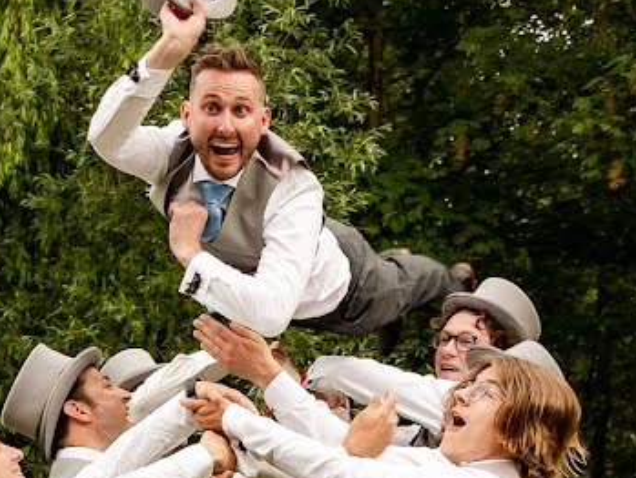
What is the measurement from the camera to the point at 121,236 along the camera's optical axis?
9.56 m

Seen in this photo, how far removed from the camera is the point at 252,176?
506cm

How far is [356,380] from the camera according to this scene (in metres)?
5.70

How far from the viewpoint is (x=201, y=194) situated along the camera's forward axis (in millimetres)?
5085

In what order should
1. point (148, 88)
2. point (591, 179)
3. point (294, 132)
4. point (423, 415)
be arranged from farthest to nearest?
1. point (591, 179)
2. point (294, 132)
3. point (423, 415)
4. point (148, 88)

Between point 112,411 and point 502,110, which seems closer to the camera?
point 112,411

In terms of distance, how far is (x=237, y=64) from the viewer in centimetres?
505

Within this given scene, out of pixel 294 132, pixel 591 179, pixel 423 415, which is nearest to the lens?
pixel 423 415

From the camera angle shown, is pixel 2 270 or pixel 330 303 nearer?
pixel 330 303

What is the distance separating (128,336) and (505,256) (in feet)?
16.2

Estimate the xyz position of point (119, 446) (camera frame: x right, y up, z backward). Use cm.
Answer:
(-56, -58, -543)

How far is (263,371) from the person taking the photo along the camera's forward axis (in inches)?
197

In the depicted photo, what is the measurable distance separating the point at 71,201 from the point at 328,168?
132cm

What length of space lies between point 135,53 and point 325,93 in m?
1.01

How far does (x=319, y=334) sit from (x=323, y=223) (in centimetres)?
441

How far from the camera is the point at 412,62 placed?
14484 mm

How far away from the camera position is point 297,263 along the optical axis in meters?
4.90

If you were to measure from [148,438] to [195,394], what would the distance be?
0.18 meters

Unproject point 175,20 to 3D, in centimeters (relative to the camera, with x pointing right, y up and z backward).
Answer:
(-35, 54, -484)

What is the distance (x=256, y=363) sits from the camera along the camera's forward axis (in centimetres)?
499

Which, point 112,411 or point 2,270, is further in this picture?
point 2,270

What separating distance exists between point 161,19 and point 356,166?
4651mm

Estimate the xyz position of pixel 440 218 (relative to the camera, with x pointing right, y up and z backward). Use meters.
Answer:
(0.79, 0.13, -12.66)
